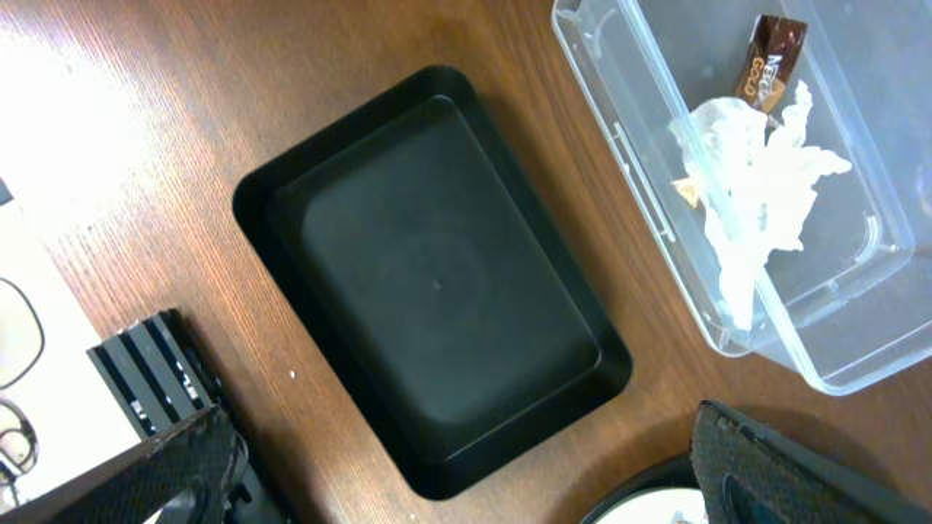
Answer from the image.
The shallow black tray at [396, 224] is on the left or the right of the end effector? left
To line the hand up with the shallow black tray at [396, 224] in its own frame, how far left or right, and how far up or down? 5.5 cm left, 6.2 cm down
